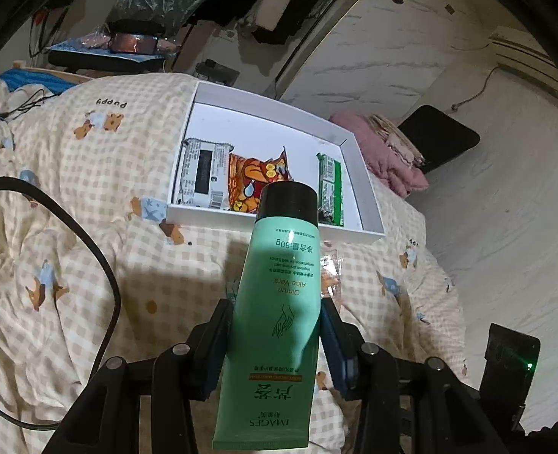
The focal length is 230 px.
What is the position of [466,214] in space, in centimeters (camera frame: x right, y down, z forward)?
(71.1, -6.6, 67.3)

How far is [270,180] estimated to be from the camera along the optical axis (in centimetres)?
20.9

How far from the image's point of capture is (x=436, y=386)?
48mm

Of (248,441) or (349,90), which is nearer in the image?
(248,441)

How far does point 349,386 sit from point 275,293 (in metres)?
0.049

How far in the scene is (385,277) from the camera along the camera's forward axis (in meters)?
0.285

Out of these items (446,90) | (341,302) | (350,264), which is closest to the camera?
(341,302)

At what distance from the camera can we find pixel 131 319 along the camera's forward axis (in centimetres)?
14.4

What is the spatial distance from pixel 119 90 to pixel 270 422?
15.65 inches

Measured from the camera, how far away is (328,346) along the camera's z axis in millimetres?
87

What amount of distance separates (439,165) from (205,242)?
39.14 inches

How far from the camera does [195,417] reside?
4.63 inches

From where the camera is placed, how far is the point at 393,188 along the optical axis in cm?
75.5

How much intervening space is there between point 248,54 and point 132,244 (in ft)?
5.667

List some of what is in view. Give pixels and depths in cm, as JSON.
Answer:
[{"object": "white box", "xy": [280, 130], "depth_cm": 33.0}, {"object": "green tube", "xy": [276, 309], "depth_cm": 9.2}, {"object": "checked quilt", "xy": [90, 222], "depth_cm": 19.3}]

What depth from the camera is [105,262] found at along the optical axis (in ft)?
0.516

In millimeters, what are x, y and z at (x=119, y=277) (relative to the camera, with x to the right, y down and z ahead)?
(-133, 40, 159)

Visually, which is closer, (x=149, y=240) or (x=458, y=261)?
(x=149, y=240)
